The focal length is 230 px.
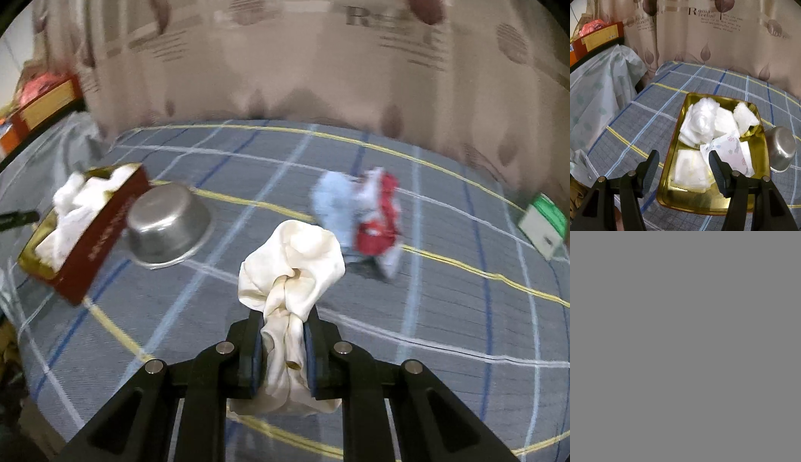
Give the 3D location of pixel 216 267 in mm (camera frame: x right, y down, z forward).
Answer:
(-71, 38, 233)

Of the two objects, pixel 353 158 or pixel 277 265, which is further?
pixel 353 158

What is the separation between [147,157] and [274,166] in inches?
11.82

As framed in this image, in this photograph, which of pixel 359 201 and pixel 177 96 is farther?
pixel 177 96

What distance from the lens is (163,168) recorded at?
15.31 inches

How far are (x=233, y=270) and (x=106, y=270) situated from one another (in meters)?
0.17

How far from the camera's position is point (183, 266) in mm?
236

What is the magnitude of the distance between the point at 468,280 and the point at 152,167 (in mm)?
546

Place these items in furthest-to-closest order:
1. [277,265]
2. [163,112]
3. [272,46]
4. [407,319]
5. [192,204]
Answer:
1. [163,112]
2. [272,46]
3. [192,204]
4. [407,319]
5. [277,265]

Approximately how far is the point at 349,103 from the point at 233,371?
47.1 centimetres

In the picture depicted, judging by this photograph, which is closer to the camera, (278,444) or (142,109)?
(278,444)

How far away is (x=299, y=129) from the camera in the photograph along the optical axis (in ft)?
1.45

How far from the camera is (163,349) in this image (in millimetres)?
169

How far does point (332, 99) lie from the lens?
0.41 m

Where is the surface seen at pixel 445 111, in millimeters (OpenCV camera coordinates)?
(301, -230, 320)

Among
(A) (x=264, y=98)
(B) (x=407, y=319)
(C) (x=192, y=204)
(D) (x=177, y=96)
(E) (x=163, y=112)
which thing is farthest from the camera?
(E) (x=163, y=112)

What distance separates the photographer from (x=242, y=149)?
413mm

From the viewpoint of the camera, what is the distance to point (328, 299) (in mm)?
206

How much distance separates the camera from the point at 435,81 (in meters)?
0.29

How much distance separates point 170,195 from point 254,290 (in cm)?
20.2

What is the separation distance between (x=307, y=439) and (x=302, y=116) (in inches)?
20.43

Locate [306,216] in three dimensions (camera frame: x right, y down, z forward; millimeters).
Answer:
(26, -18, 284)

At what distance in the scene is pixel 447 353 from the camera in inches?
6.11
